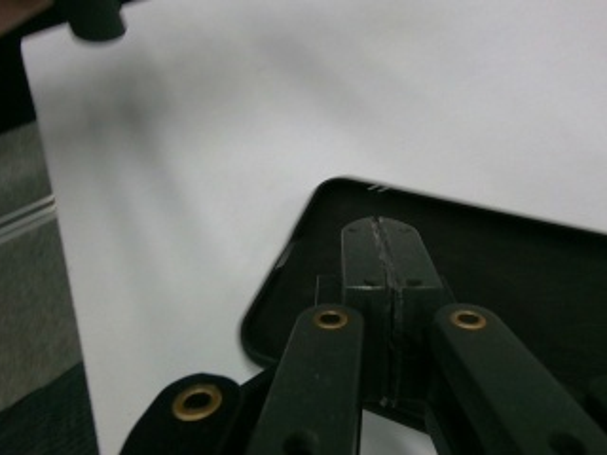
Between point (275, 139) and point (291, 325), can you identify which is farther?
point (275, 139)

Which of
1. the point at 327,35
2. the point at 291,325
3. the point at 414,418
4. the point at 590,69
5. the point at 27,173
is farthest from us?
the point at 27,173

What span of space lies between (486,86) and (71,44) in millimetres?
259

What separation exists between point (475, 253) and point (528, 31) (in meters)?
0.147

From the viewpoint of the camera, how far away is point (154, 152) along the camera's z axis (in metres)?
0.203

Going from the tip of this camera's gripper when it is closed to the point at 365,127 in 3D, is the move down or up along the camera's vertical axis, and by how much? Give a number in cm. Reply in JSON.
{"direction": "up", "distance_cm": 5.4}

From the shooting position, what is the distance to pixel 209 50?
246 mm

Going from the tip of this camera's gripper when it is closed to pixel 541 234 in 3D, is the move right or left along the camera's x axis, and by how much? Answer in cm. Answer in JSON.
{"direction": "right", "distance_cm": 6.6}

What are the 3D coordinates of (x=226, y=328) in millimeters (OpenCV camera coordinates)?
(-26, 35, 143)

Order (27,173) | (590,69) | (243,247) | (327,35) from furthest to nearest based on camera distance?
(27,173) → (327,35) → (590,69) → (243,247)

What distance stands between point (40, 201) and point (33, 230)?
8.9 centimetres

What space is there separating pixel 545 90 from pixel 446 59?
51mm

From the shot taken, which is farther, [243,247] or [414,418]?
[243,247]

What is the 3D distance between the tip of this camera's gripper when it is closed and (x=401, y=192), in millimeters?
59

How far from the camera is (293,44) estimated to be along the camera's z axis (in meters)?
0.236

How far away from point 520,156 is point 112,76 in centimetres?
22.5

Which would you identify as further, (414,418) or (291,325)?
(291,325)

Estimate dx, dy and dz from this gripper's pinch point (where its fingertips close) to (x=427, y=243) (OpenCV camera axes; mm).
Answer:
(26, -3, 35)

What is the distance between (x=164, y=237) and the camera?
172 millimetres

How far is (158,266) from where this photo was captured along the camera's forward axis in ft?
0.538

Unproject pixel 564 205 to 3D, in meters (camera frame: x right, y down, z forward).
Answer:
(0.098, -0.008, 0.145)

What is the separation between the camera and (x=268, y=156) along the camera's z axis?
188 millimetres

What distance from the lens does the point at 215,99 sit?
21.9 centimetres

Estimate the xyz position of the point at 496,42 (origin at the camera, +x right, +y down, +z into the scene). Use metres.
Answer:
(0.102, -0.098, 0.209)

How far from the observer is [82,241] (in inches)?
7.03

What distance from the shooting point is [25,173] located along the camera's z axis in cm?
115.9

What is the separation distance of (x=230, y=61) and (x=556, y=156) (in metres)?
0.176
